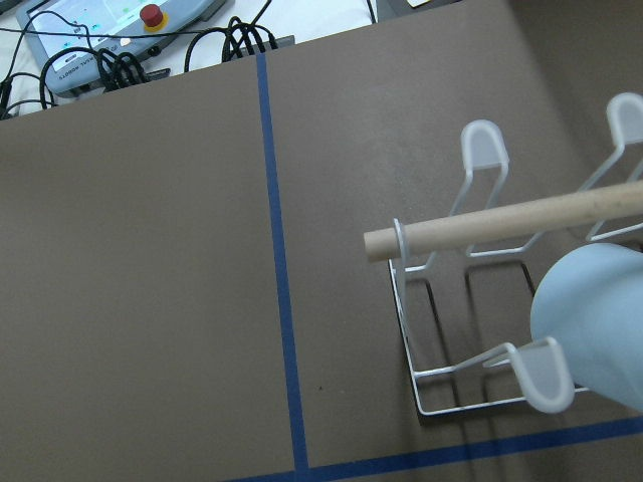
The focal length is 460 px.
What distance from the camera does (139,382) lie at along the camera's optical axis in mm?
373

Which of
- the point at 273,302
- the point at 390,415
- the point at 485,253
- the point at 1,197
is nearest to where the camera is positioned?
the point at 390,415

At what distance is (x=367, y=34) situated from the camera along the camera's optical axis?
467mm

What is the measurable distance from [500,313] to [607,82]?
0.751ft

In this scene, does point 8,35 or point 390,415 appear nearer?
point 390,415

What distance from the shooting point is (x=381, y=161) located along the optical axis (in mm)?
409

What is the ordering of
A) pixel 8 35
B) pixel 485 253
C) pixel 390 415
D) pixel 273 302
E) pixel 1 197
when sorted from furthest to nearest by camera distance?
pixel 8 35 → pixel 1 197 → pixel 273 302 → pixel 485 253 → pixel 390 415

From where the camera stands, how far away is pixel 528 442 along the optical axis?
0.306 meters

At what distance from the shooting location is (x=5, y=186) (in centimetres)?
48.0

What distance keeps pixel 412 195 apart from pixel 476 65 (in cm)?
14.5

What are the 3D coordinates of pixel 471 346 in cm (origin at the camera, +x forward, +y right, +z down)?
(33.3, 10.7, 7.7)

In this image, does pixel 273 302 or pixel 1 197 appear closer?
pixel 273 302

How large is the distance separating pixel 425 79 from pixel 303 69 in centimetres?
12.1

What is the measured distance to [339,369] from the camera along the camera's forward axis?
1.139 feet

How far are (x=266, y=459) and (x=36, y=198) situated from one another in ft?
1.129

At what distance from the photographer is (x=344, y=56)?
0.461 metres

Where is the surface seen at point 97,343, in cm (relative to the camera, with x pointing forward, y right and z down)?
(39.2, -19.0, 8.8)

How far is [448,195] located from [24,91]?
0.630m

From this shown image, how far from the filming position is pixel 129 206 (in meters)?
0.441

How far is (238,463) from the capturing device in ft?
1.100

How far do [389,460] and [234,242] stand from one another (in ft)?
0.694

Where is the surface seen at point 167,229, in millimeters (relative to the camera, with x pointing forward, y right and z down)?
(423, -142, -9)

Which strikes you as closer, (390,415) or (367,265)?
(390,415)
